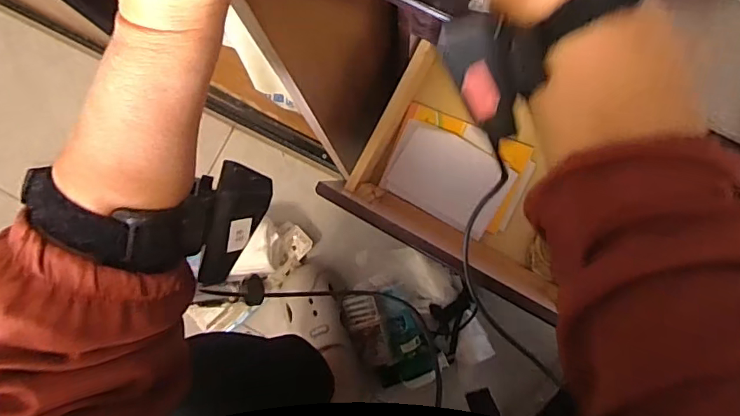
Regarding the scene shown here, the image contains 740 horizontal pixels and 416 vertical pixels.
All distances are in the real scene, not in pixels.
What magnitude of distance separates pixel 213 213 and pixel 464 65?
0.152 metres

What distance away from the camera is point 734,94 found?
40.7 centimetres

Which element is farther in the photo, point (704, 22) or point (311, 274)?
point (311, 274)

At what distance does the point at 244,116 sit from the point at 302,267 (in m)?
0.261

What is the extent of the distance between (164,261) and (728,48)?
0.460 meters

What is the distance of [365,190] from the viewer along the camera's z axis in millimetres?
594

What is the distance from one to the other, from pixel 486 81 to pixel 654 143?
8.5cm

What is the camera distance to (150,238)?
23.2 cm

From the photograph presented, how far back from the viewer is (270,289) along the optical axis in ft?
2.704

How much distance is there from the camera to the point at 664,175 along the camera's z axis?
8.97 inches

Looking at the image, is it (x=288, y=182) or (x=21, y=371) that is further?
(x=288, y=182)

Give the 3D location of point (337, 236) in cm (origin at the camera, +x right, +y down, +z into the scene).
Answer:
(-5.8, 5.3, 89.8)

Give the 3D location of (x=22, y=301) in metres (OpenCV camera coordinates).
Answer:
(-0.153, 0.041, 0.217)

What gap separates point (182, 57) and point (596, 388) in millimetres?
229

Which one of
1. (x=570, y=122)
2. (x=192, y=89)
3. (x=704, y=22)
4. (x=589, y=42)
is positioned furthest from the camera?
(x=704, y=22)

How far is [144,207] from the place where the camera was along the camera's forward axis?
22.6 cm

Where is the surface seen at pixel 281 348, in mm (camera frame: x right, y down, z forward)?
(-125, 198, 695)

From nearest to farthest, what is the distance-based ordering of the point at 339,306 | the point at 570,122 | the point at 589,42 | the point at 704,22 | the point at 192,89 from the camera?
1. the point at 192,89
2. the point at 589,42
3. the point at 570,122
4. the point at 704,22
5. the point at 339,306

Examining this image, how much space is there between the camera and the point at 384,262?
861mm

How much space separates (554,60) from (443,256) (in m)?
0.318

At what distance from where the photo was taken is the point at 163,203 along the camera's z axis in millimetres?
234

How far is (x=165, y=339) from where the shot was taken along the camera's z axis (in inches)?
10.45

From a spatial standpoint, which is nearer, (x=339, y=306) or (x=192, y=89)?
(x=192, y=89)
